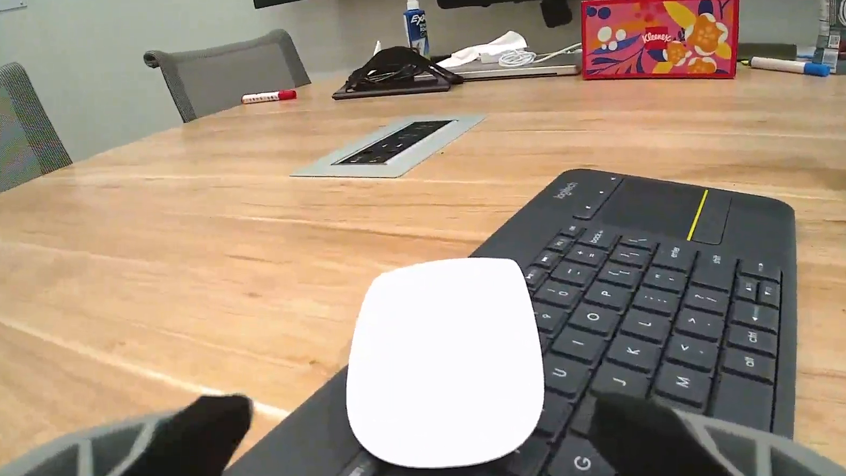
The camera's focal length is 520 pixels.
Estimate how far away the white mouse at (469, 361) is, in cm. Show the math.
Physical span ≈ 6.2 cm
Edges: (347, 372), (540, 355)
Span in the image = sqrt((540 - 347)^2 + (372 - 355)^2) = 194 px
Distance = focal length * physical span / span in the image = 520 * 6.2 / 194 = 16.6 cm
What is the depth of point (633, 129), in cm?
50.5
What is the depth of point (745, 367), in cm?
16.4
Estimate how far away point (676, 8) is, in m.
0.711
